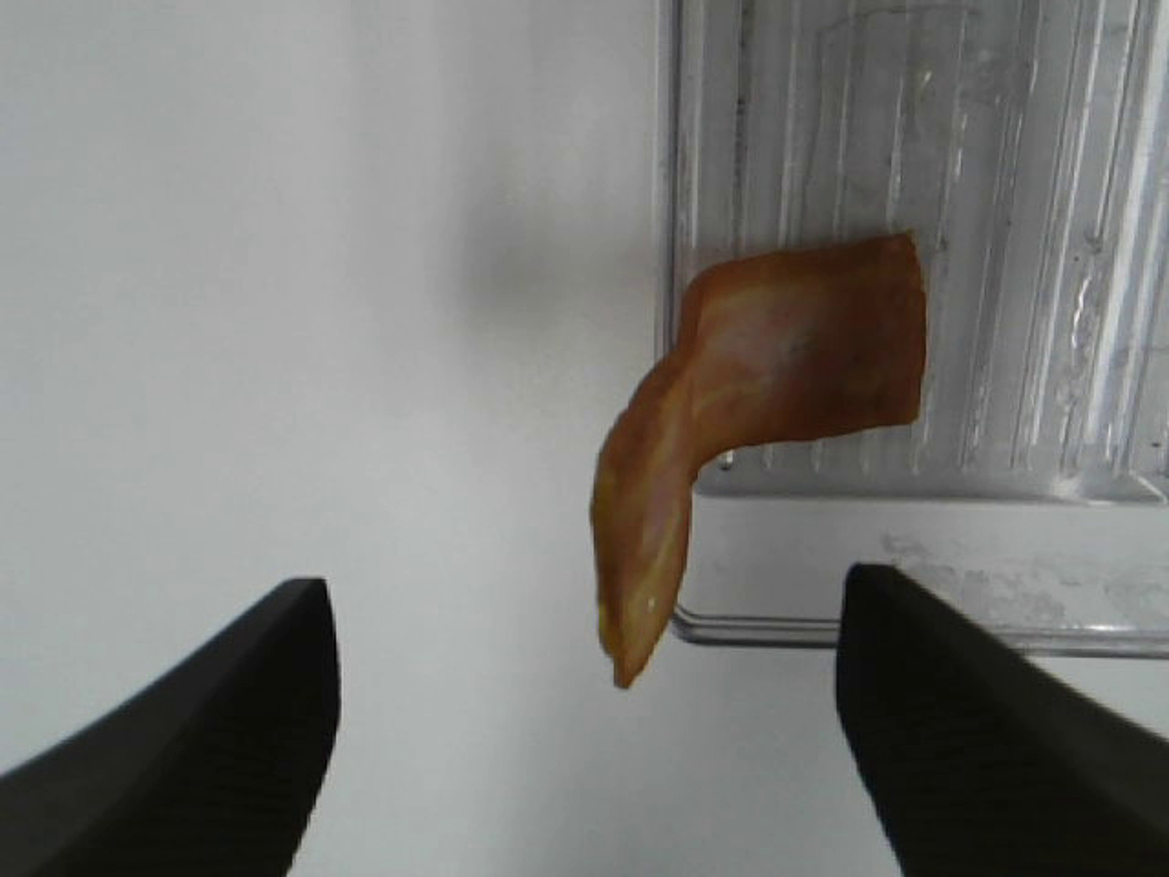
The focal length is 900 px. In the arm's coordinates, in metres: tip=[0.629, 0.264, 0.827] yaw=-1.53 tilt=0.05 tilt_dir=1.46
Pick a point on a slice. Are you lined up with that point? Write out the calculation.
Slice: pixel (800, 346)
Going straight down, the gripper lands at: (582, 601)
Error right in the picture ≈ 0.045 m
Error up in the picture ≈ 0.015 m
Picture right, in the arm's axes = (cos(yaw), sin(yaw)) = (cos(-1.53), sin(-1.53)) = (0.041, -0.999)
Picture up, in the arm's axes = (-sin(yaw), cos(yaw)) = (0.999, 0.041)
Move = error right * picture right + error up * picture up = 0.045 * (0.041, -0.999) + 0.015 * (0.999, 0.041) = (0.017, -0.044) m
Target = tip + move = (0.629, 0.264) + (0.017, -0.044) = (0.646, 0.220) m
Distance to move = sqrt(0.017^2 + (-0.044)^2) = 0.047 m
Lined up (within 0.02 m)? 0.047 >= 0.02, so no
